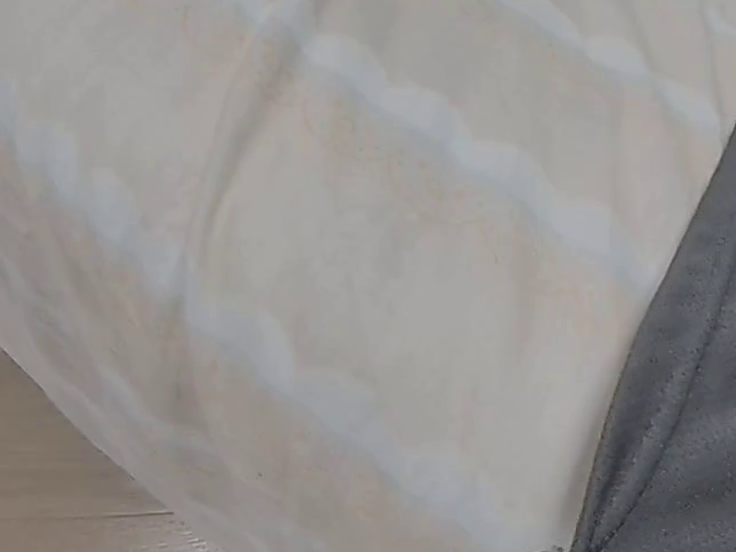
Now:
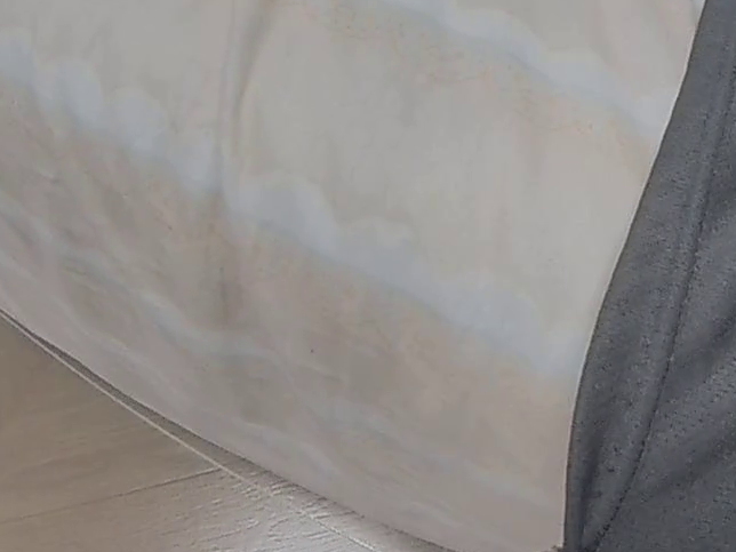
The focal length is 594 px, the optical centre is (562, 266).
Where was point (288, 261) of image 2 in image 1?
[243, 389]
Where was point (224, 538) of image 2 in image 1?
out of view
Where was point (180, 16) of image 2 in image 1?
[171, 99]
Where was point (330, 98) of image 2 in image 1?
[311, 225]
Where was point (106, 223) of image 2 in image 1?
[72, 292]
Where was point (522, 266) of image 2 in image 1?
[489, 449]
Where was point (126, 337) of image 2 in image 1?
[85, 393]
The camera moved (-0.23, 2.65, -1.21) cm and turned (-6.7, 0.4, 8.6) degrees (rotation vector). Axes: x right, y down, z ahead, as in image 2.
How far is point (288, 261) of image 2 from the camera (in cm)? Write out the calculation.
Same point in image 1: (243, 389)
Lens distortion: too large to triangulate
Depth: about 14.5 cm
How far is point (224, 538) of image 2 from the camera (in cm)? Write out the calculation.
Same point in image 1: out of view, so can't triangulate
Depth: about 42.2 cm
